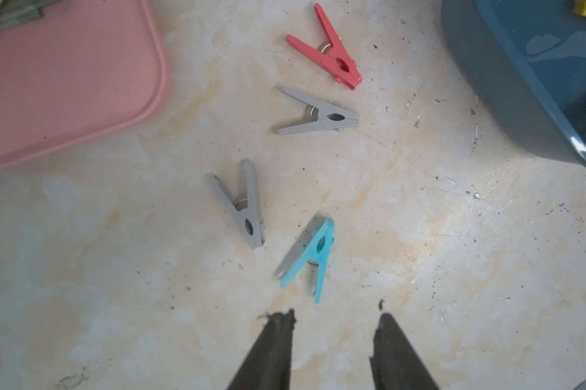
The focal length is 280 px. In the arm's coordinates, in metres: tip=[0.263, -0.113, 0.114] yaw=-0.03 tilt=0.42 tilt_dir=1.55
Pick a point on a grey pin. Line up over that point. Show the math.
Grey pin: pixel (246, 205)
Where the gripper would land: (323, 235)
Offset right in the picture ≈ -0.054 m
Offset up in the picture ≈ 0.017 m
Picture right, in the arm's axes = (cos(yaw), sin(yaw)) = (cos(-0.03), sin(-0.03)) = (1.000, -0.030)
Picture up, in the arm's axes = (-sin(yaw), cos(yaw)) = (0.030, 1.000)
Move = offset right * picture right + offset up * picture up = -0.054 * (1.000, -0.030) + 0.017 * (0.030, 1.000) = (-0.053, 0.019) m
Goal = tip + move = (0.263, -0.113) + (-0.053, 0.019) = (0.210, -0.094) m
Length of the move = sqrt((-0.053)^2 + 0.019^2) = 0.056 m
Already lined up (within 0.02 m)? 0.056 >= 0.02, so no
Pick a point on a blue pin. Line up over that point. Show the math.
Blue pin: pixel (309, 258)
Where the gripper would land: (323, 235)
Offset right in the picture ≈ -0.010 m
Offset up in the picture ≈ -0.016 m
Picture right, in the arm's axes = (cos(yaw), sin(yaw)) = (cos(-0.03), sin(-0.03)) = (1.000, -0.030)
Picture up, in the arm's axes = (-sin(yaw), cos(yaw)) = (0.030, 1.000)
Move = offset right * picture right + offset up * picture up = -0.010 * (1.000, -0.030) + (-0.016) * (0.030, 1.000) = (-0.010, -0.016) m
Goal = tip + move = (0.263, -0.113) + (-0.010, -0.016) = (0.253, -0.129) m
Length of the move = sqrt((-0.010)^2 + (-0.016)^2) = 0.019 m
Already lined up (within 0.02 m)? 0.019 < 0.02, so yes
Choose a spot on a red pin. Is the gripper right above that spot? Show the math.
Red pin: pixel (327, 45)
Where the gripper would land: (323, 235)
Offset right in the picture ≈ 0.002 m
Offset up in the picture ≈ 0.118 m
Picture right, in the arm's axes = (cos(yaw), sin(yaw)) = (cos(-0.03), sin(-0.03)) = (1.000, -0.030)
Picture up, in the arm's axes = (-sin(yaw), cos(yaw)) = (0.030, 1.000)
Move = offset right * picture right + offset up * picture up = 0.002 * (1.000, -0.030) + 0.118 * (0.030, 1.000) = (0.006, 0.118) m
Goal = tip + move = (0.263, -0.113) + (0.006, 0.118) = (0.269, 0.005) m
Length of the move = sqrt(0.006^2 + 0.118^2) = 0.118 m
Lined up (within 0.02 m)? 0.118 >= 0.02, so no
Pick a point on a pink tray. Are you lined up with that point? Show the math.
Pink tray: pixel (46, 73)
Where the gripper would land: (323, 235)
Offset right in the picture ≈ -0.188 m
Offset up in the picture ≈ 0.102 m
Picture right, in the arm's axes = (cos(yaw), sin(yaw)) = (cos(-0.03), sin(-0.03)) = (1.000, -0.030)
Picture up, in the arm's axes = (-sin(yaw), cos(yaw)) = (0.030, 1.000)
Move = offset right * picture right + offset up * picture up = -0.188 * (1.000, -0.030) + 0.102 * (0.030, 1.000) = (-0.185, 0.108) m
Goal = tip + move = (0.263, -0.113) + (-0.185, 0.108) = (0.078, -0.005) m
Length of the move = sqrt((-0.185)^2 + 0.108^2) = 0.214 m
Lined up (within 0.02 m)? 0.214 >= 0.02, so no
